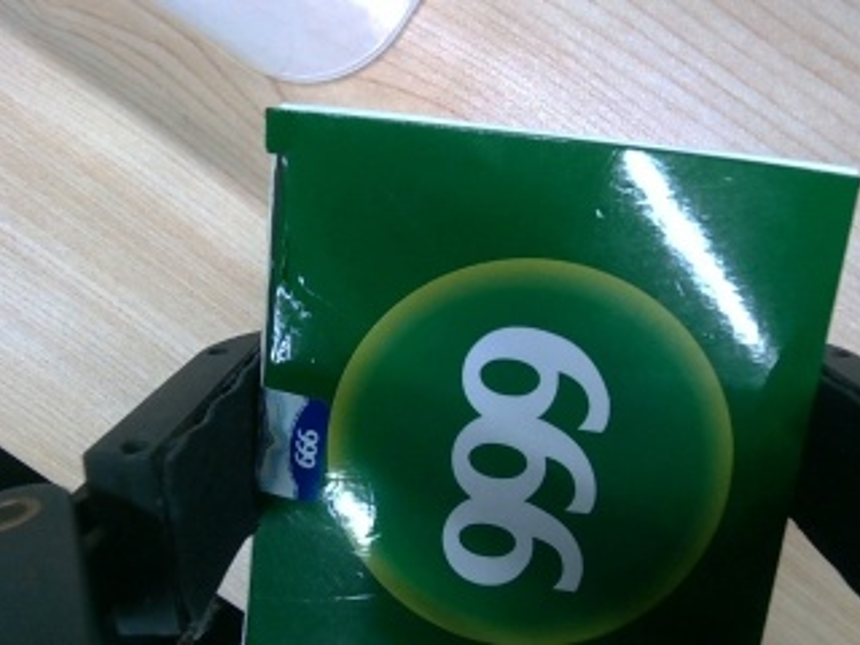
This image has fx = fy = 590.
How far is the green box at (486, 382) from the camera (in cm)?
7.1
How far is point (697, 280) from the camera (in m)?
0.066
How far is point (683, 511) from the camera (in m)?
0.071
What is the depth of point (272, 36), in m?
0.146
